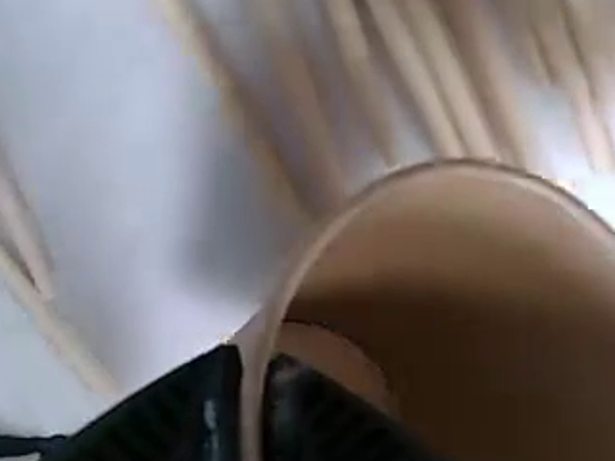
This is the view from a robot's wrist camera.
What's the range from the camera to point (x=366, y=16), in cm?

16.6 cm.

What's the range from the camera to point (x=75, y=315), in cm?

20.6 cm.

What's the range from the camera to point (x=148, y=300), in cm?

20.3 cm.

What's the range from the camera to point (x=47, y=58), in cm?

17.5 cm.

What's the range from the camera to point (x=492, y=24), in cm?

16.5 cm.

